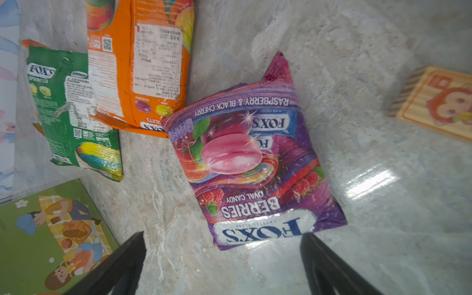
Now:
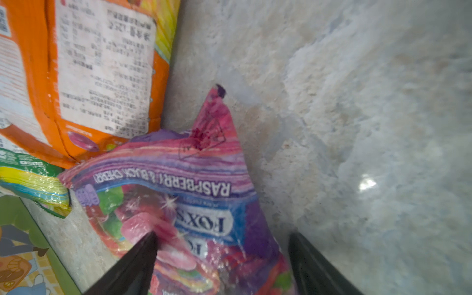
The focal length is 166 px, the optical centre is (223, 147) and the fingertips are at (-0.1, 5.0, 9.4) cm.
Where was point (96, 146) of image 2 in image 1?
[150, 108]
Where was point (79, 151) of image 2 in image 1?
[140, 114]
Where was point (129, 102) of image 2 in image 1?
[169, 75]
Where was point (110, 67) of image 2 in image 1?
[160, 58]
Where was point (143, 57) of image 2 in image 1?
[177, 49]
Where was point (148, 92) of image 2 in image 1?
[179, 69]
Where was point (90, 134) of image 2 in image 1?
[147, 100]
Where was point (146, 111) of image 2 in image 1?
[178, 80]
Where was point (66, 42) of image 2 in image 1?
[138, 50]
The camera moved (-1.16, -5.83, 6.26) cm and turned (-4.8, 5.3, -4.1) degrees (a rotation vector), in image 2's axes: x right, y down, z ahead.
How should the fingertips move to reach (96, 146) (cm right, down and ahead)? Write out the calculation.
Same point in image 1: (150, 108)
Lens distortion: small
With the camera's turn undone = (150, 108) rotated by (4.8, -5.3, 4.1) degrees = (132, 85)
Disparity in y = 85 - 146 = -61 px
Pixels from centre = 85 - 147 = -62 px
Depth = (focal length × move down - pixels from centre × move ahead) / disparity = (166 × (-5.83) - (-62) × 6.26) / (-61) = (-967.78 - (-388.12)) / (-61) = -579.66 / (-61) = 9.5 cm
Right of the camera = (x - centre x) × depth / focal length = (96 - 223) × 9.5 / 166 = -7.3 cm
Down from the camera = (y - centre y) × depth / focal length = (146 - 147) × 9.5 / 166 = -0.1 cm
Offset = (right, down, depth) - fingertips = (-7.3, -0.1, 9.5) - (-0.1, 5.0, 9.4) = (-7.2, -5.1, 0.1) cm
Between the fingers? no
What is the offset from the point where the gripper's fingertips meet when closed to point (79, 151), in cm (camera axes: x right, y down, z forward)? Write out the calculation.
Same point in image 1: (140, 114)
Lens distortion: small
With the camera's turn undone = (140, 114) rotated by (4.8, -5.3, 4.1) degrees = (121, 90)
Disparity in y = 90 - 151 = -61 px
Pixels from centre = 90 - 147 = -57 px
Depth = (focal length × move down - pixels from centre × move ahead) / disparity = (166 × (-5.83) - (-57) × 6.26) / (-61) = (-967.78 - (-356.82)) / (-61) = -610.96 / (-61) = 10.0 cm
Right of the camera = (x - centre x) × depth / focal length = (79 - 223) × 10.0 / 166 = -8.7 cm
Down from the camera = (y - centre y) × depth / focal length = (151 - 147) × 10.0 / 166 = 0.2 cm
Offset = (right, down, depth) - fingertips = (-8.7, 0.2, 10.0) - (-0.1, 5.0, 9.4) = (-8.6, -4.8, 0.6) cm
Between the fingers? no
